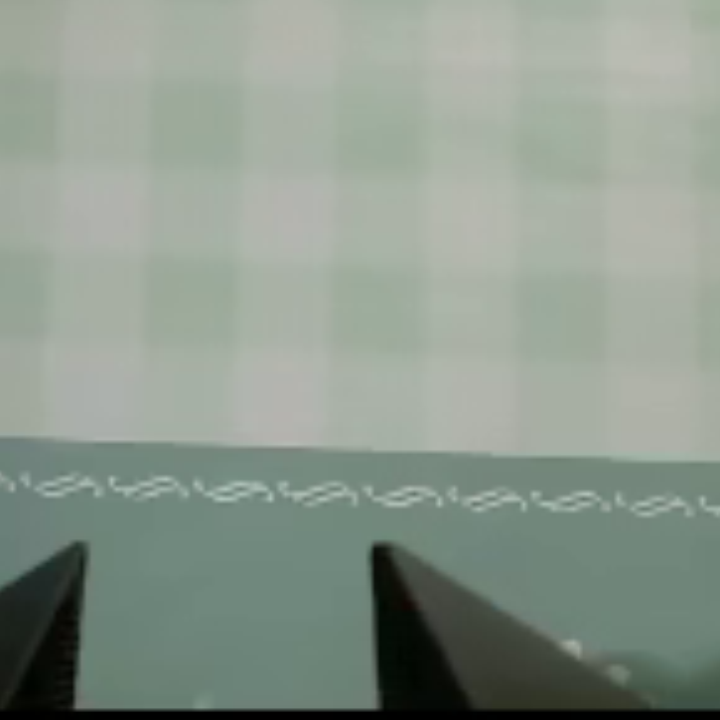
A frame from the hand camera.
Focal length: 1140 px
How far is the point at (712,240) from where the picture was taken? 53.1 cm.
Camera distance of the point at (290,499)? 48.2 cm.
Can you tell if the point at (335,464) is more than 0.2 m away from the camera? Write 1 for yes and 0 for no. 1
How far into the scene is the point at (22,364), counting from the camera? 47.2 cm.
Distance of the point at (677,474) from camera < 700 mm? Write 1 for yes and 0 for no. 1
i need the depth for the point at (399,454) 49.2 cm.
